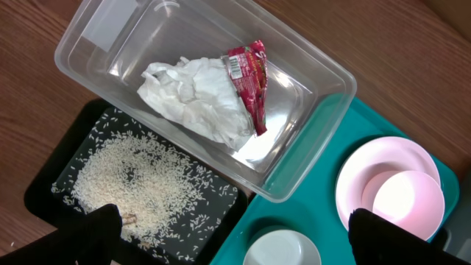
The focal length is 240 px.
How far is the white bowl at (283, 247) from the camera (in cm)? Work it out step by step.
Physical size ≈ 10.6 cm
Opposite edges: (249, 247), (316, 247)
Size in the image = 316 - 249 = 67 px
Distance = focal length · physical size / size in the image = 240 · 10.6 / 67 = 38.0 cm
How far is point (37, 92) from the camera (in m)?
0.354
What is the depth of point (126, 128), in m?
0.366
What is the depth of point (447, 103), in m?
0.421
